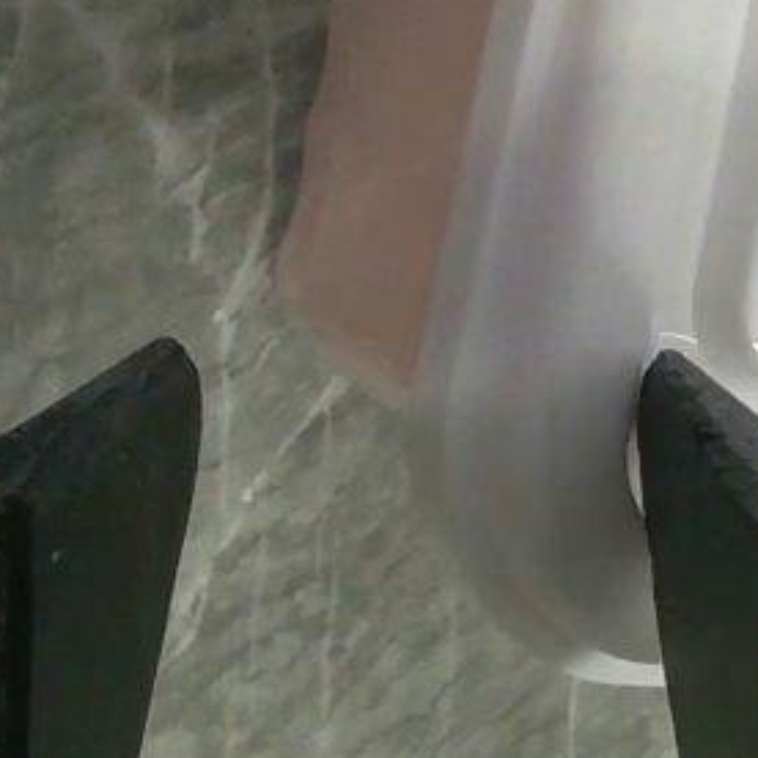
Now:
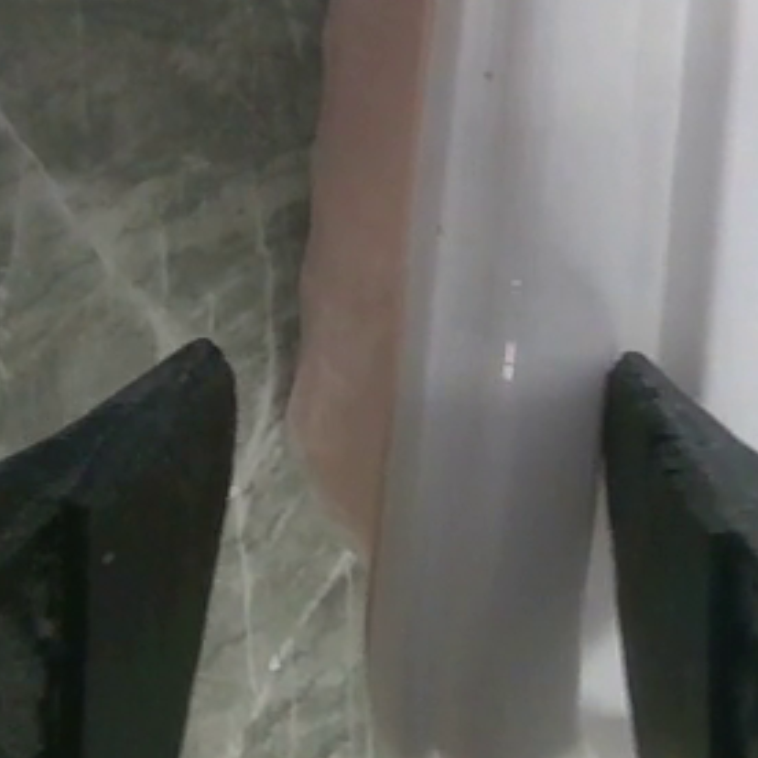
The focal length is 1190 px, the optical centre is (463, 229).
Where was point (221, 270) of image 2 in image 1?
[225, 90]
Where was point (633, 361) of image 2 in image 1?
moved
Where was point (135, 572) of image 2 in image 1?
on the gripper
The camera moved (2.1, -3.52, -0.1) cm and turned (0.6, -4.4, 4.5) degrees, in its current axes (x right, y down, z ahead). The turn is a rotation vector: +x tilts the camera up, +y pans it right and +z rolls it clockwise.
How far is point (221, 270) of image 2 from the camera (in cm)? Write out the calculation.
In image 1: (225, 90)
Lens distortion: small
Without the rotation = (225, 90) rotated by (-0.6, 4.4, -4.5) degrees = (309, 120)
Parallax in y = 120 - 270 = -150 px
Pixels from centre = 120 - 229 = -109 px
Depth = (focal length · move down - pixels from centre · move ahead) / parallax = (1190 · (-3.52) - (-109) · (-0.1)) / (-150) = (-4188.8 - 10.9) / (-150) = -4199.7 / (-150) = 28.0 cm
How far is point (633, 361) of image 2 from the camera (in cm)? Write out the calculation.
In image 1: it moved, so can't triangulate
Depth by eye ≈ 13.8 cm
